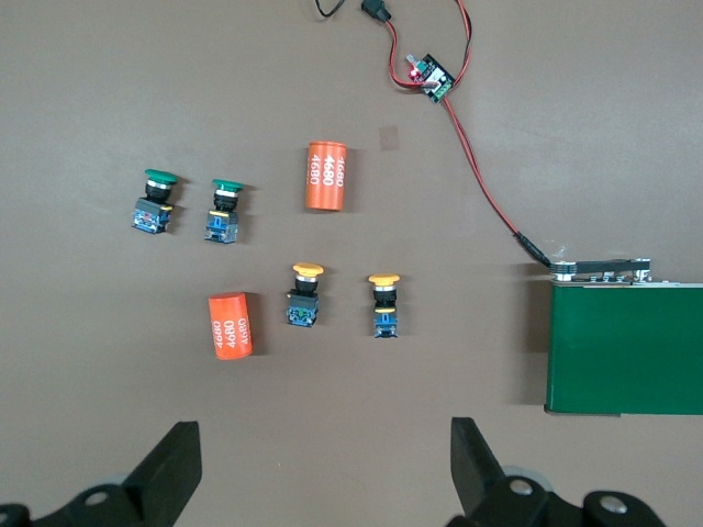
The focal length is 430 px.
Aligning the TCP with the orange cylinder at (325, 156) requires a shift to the left.
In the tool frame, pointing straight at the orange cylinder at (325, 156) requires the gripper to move up.
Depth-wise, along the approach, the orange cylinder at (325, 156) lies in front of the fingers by 355 mm.
